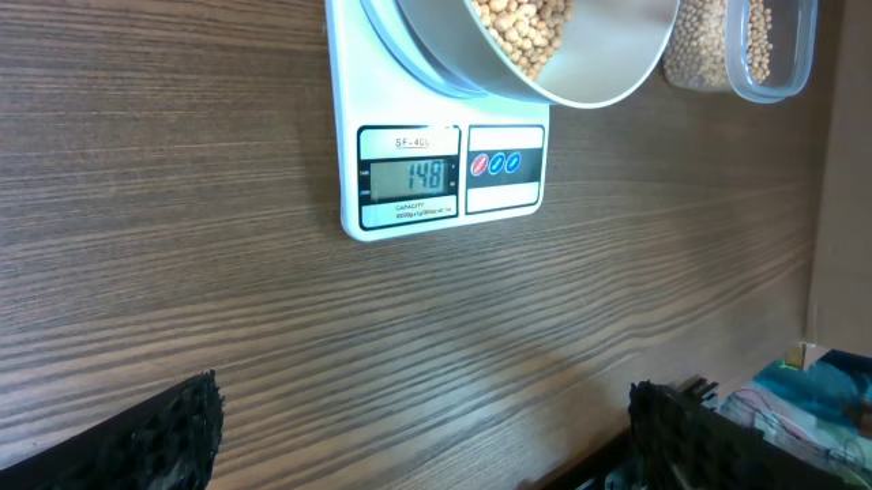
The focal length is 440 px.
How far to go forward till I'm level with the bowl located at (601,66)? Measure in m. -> Around 0.184 metres to go.
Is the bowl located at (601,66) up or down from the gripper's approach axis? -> Move up.
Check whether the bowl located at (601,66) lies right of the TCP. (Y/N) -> Y
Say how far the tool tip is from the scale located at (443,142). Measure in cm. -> Around 18.4 centimetres, I'd say.
